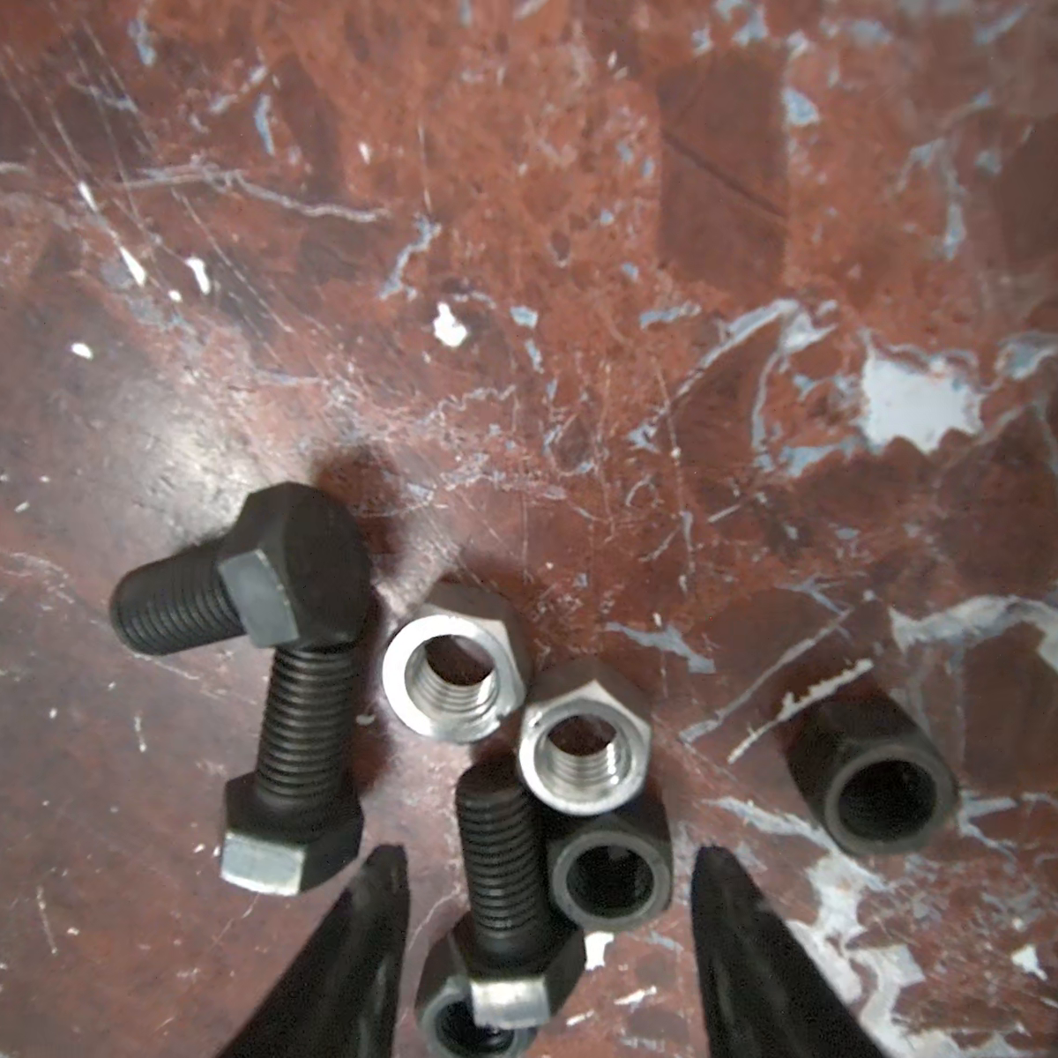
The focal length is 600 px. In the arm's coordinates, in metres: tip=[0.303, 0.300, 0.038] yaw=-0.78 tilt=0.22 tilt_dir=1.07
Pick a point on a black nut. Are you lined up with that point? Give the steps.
Black nut: at (610, 875)
Spot straight below the gripper: (543, 803)
Offset right in the image ≈ 0.013 m
Offset up in the image ≈ -0.019 m
Image right, in the arm's axes = (cos(yaw), sin(yaw)) = (cos(-0.78), sin(-0.78)) = (0.711, -0.703)
Image up, in the arm's axes = (-sin(yaw), cos(yaw)) = (0.703, 0.711)
Move = offset right × image right + offset up × image up = 0.013 × (0.711, -0.703) + (-0.019) × (0.703, 0.711) = (-0.004, -0.023) m
New position = tip + move = (0.303, 0.300) + (-0.004, -0.023) = (0.299, 0.277) m
Distance to move = √((-0.004)² + (-0.023)²) = 0.023 m
Lined up (within 0.02 m)? 0.023 ≥ 0.02, so no
